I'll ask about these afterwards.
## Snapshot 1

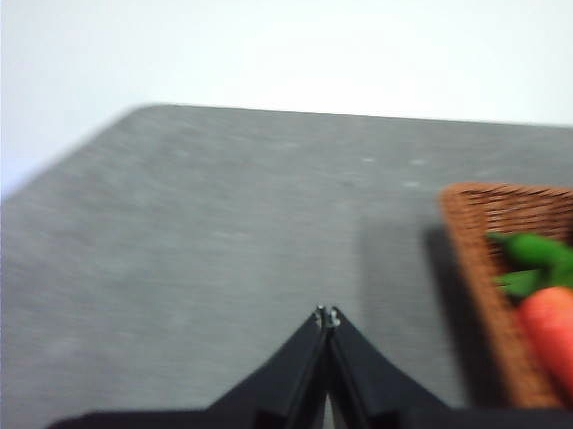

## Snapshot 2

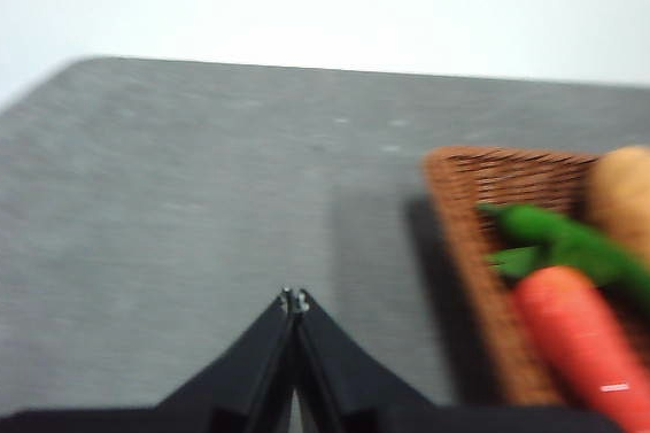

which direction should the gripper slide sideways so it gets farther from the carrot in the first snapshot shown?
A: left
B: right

A

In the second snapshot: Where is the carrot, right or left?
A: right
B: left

A

